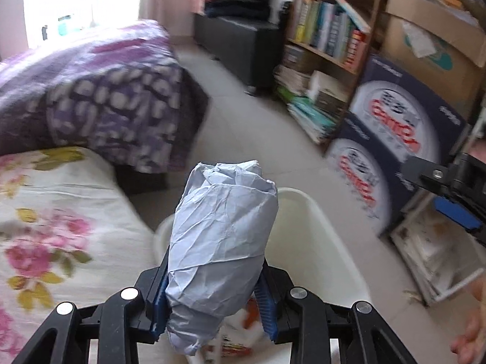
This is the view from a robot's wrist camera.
[request] the crumpled pale grey-blue paper wad, width
I need it in m. Round it. Return JSON.
[reply] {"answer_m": 0.04}
[request] Need depth of the white bin from the camera. I need it in m. Round it. Return JSON.
[reply] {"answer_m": 0.32}
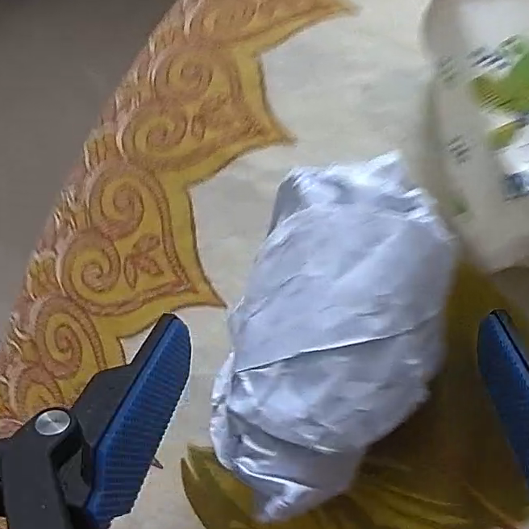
[request] the crumpled grey-white wad, width
I need it in m. Round it. Return JSON.
[reply] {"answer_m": 0.05}
[request] Need depth of the crumpled grey-white wad from the camera. I need it in m. Round it. Return JSON.
[reply] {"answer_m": 0.10}
